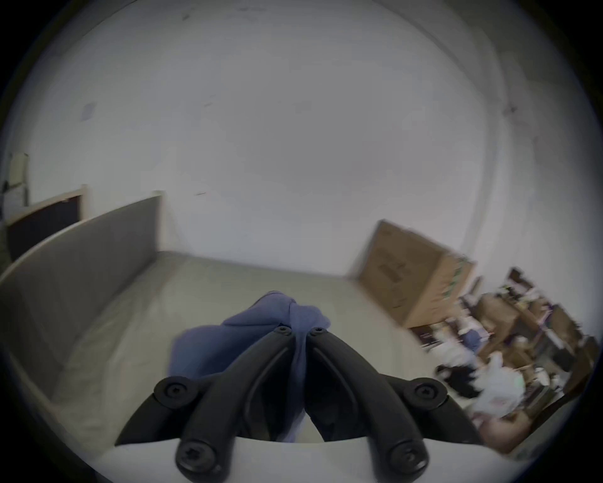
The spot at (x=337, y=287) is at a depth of 119 centimetres.
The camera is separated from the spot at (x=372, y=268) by 122 centimetres.
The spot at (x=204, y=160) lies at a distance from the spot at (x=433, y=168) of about 176 centimetres.
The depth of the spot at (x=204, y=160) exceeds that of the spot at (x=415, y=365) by 28 centimetres.
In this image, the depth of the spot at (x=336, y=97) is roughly 88 centimetres.
